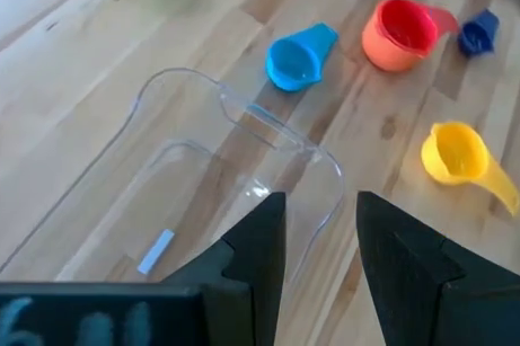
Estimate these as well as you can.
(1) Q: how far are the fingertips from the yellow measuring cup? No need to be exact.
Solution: approx 383 millimetres
